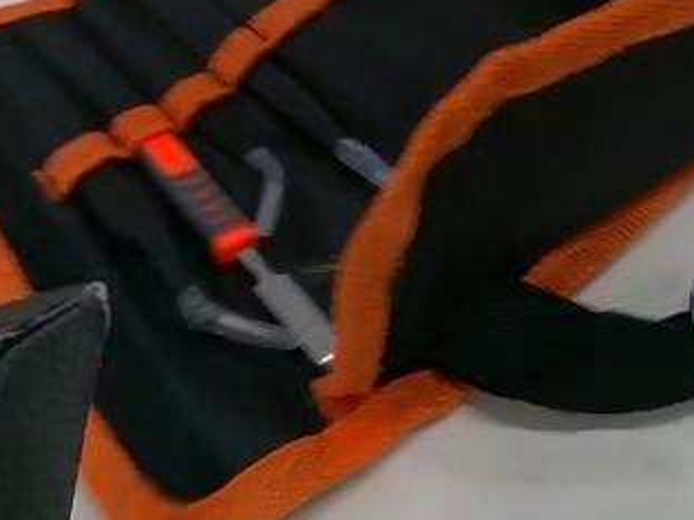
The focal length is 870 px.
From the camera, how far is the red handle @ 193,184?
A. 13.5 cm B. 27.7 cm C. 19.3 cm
C.
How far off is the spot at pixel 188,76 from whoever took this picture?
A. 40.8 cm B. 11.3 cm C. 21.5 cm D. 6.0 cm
C.
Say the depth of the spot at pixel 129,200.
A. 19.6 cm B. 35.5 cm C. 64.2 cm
A.
